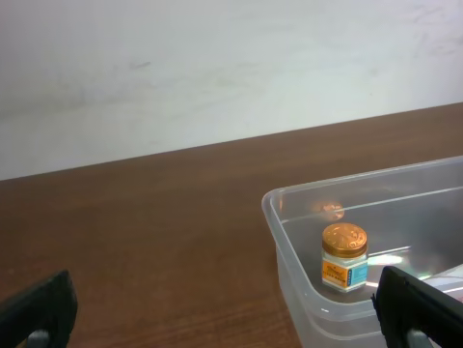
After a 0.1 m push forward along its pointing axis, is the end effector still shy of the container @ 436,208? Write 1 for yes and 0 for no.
1
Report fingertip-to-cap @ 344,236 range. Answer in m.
0.216
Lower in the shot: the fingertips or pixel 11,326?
pixel 11,326
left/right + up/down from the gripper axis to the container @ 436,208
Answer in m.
right by 0.212 and down by 0.097
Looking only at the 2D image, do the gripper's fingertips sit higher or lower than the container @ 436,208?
lower
